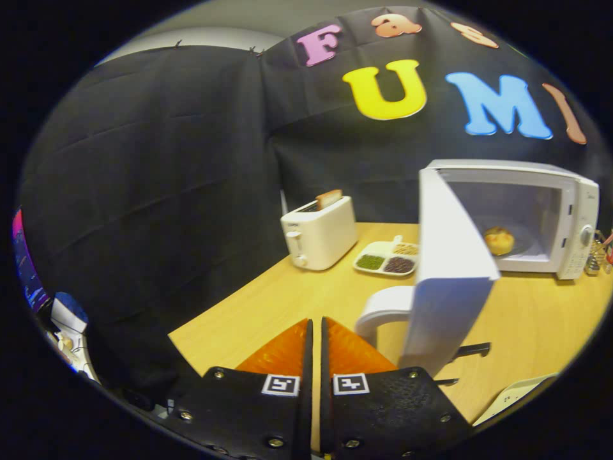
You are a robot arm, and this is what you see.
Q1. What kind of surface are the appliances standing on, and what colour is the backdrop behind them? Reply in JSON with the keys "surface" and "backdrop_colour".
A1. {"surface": "light wooden tabletop", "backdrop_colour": "black"}

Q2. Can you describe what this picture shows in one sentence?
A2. A gripper with orange fingers faces a wooden table holding a white toaster, a divided dish of food and an open microwave with food inside, with colourful letters on a black cloth behind.

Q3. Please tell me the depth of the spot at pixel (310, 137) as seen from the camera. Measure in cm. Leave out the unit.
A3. 79.0

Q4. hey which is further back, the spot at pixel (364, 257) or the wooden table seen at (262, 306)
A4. spot at pixel (364, 257)

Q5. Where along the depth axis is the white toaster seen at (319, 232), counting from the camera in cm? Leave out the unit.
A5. 46.5

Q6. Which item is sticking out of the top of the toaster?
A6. A slice of bread

